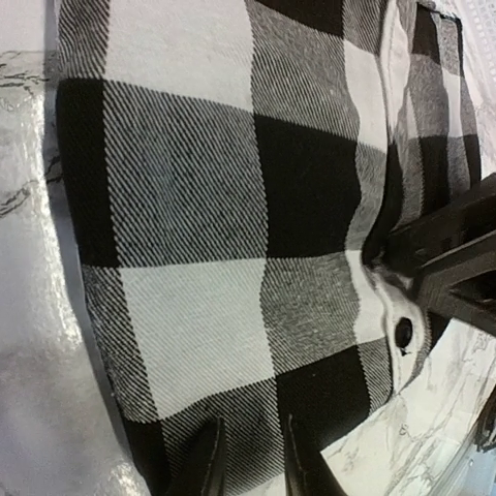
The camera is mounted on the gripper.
**To put the dark button located at (x=405, y=328) at the image centre by sliding the object itself, should it move right or left?**
left

**With a left-right mirroring error, which side of the gripper would the dark button located at (x=405, y=328) show up on in the camera image, right or left?**
left

